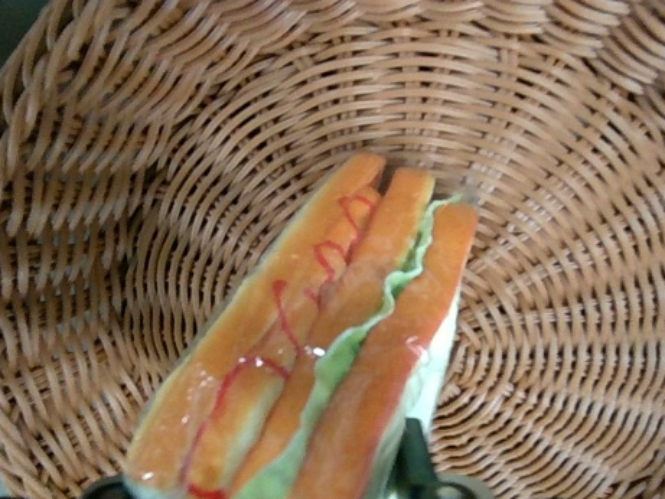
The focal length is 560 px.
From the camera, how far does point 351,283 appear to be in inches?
6.05

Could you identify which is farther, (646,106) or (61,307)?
(61,307)

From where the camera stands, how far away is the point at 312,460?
12.7 cm

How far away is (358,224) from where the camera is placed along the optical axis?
16.6 cm

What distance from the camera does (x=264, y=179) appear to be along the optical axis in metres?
0.198

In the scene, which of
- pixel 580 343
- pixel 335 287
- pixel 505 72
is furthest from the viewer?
pixel 580 343

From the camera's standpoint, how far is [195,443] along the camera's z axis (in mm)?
127

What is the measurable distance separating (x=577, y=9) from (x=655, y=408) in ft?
0.465

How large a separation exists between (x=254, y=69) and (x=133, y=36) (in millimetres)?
43

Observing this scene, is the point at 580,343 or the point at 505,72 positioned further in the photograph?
the point at 580,343

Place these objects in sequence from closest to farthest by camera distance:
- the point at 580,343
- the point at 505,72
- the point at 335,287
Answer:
1. the point at 335,287
2. the point at 505,72
3. the point at 580,343

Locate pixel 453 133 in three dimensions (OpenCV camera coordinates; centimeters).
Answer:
(4.0, -3.8, 18.4)

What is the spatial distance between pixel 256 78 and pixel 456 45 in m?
0.067

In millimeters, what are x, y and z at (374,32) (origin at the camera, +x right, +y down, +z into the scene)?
(13, -69, 180)

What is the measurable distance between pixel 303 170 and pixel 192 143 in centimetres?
4.1

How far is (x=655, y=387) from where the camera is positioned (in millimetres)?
196

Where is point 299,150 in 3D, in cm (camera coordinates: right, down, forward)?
(-1.1, -3.4, 19.3)

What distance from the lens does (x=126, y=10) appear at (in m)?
0.152

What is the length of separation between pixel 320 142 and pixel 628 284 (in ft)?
0.378

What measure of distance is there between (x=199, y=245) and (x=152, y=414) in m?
0.087

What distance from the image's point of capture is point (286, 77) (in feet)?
0.620

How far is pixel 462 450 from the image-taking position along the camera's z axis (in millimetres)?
217

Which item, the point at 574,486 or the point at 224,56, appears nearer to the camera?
the point at 224,56
